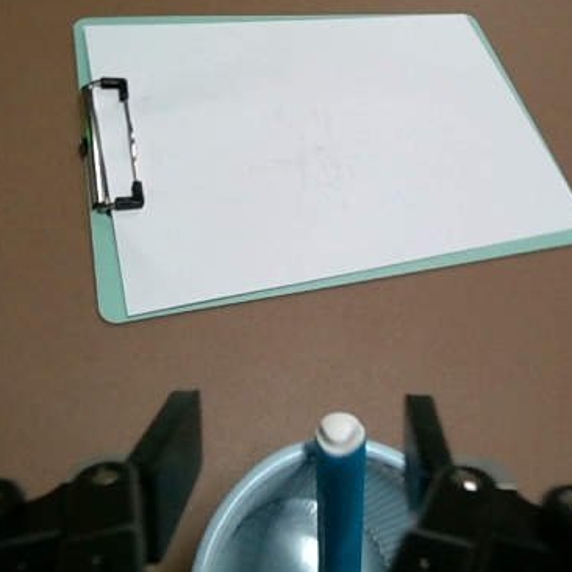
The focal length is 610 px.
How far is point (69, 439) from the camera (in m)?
0.266
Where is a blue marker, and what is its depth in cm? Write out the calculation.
Position in the image: (339, 452)
Endpoints: (318, 495), (363, 495)
Size in the image = 363 - 318 = 45 px
Physical size ≈ 1.3 cm
Depth = focal length · physical size / size in the image = 610 · 1.3 / 45 = 17.6 cm
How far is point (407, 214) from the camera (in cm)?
37.6
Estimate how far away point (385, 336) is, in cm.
32.8
